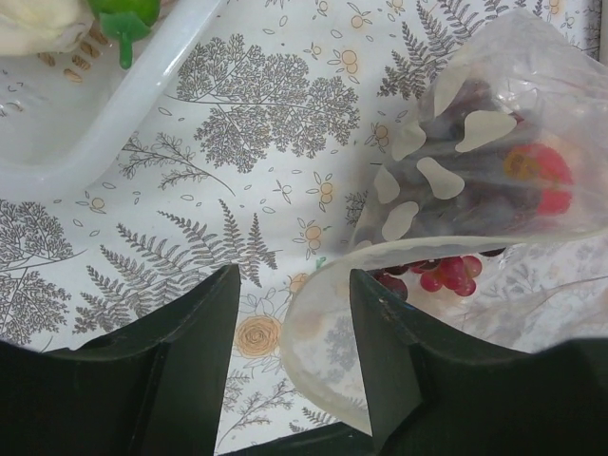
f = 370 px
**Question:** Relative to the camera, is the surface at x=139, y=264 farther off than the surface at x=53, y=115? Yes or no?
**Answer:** Yes.

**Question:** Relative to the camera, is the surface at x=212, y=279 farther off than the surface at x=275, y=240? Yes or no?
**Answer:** No.

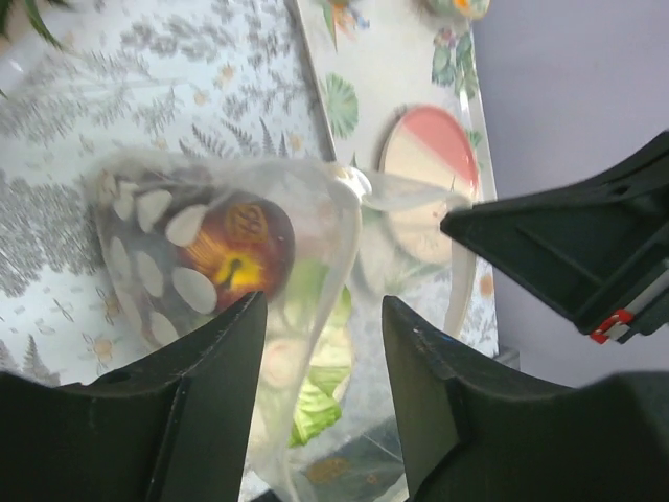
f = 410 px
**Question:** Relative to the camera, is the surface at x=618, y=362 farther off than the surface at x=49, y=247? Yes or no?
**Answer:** Yes.

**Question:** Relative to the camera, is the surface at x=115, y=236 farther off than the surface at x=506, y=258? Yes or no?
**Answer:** Yes.

